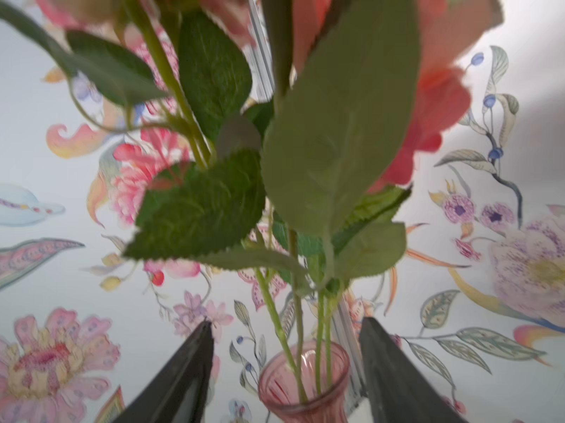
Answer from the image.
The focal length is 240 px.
(1) Calculate the distance from the vase @ <311, 410> to point <467, 187>. Reply in plain English.
Solution: About 298 mm apart.
(2) Give me the depth of point <18, 232>. Reply in plain English.
Solution: It's roughly 319 mm from the lens.
(3) Find the distance between point <113, 310> and the camera. Reply in plain English.
Solution: Its depth is about 356 mm.
(4) Need depth of point <15, 386> from the camera. Reply in plain English.
Solution: That's 301 mm.
